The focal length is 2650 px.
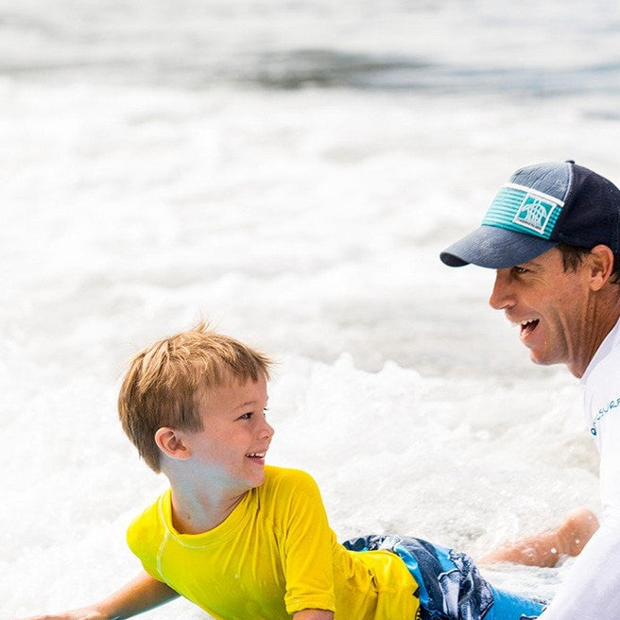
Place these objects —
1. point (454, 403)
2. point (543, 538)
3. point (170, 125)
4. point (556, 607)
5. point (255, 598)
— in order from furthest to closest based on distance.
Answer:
point (170, 125) → point (454, 403) → point (543, 538) → point (255, 598) → point (556, 607)

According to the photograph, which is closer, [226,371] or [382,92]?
[226,371]

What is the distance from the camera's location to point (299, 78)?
26.4 meters

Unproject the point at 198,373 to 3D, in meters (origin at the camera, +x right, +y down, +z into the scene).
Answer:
(-0.23, 0.13, 5.41)

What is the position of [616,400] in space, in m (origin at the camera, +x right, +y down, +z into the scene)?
(0.59, 0.17, 5.10)

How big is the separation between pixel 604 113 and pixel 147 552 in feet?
55.6

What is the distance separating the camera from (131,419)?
5.67 metres

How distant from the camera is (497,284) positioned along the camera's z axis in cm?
567

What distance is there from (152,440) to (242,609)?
1.43ft

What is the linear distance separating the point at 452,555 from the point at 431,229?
33.5 ft

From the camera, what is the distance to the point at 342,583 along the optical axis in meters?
5.76

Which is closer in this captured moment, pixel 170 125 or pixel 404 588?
pixel 404 588

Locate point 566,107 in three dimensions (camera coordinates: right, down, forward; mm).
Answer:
(2230, -1762, 23007)

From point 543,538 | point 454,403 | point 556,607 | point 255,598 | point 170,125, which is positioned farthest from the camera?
point 170,125

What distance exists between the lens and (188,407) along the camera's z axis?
214 inches

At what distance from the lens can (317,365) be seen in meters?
11.9

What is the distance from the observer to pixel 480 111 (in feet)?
75.4

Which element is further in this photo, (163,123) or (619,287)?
(163,123)

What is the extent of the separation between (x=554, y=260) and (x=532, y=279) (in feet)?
0.24

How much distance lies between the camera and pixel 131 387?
18.4 ft

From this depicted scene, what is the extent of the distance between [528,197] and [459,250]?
0.21 m

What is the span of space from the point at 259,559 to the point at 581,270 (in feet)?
2.99

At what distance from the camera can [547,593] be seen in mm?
6947
